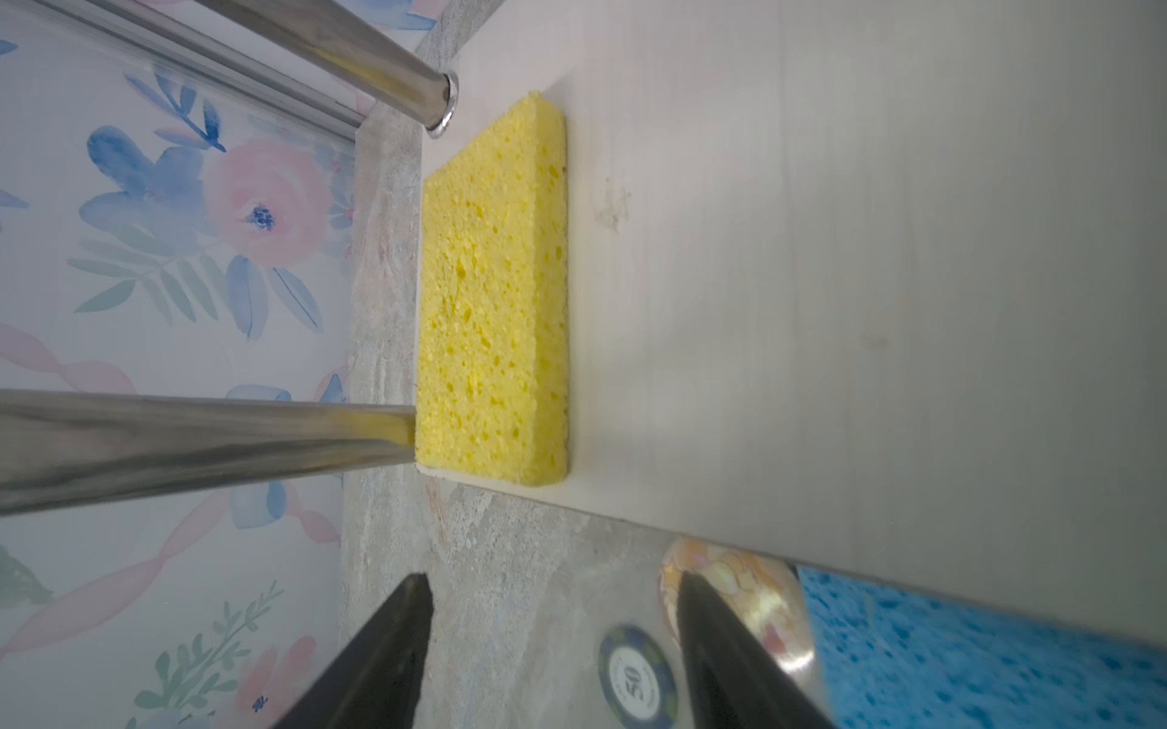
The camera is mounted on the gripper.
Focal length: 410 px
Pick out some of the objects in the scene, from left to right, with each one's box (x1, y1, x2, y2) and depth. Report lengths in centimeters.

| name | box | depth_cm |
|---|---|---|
| yellow sponge | [416, 92, 568, 485] | 14.1 |
| beige round object | [659, 538, 827, 710] | 14.4 |

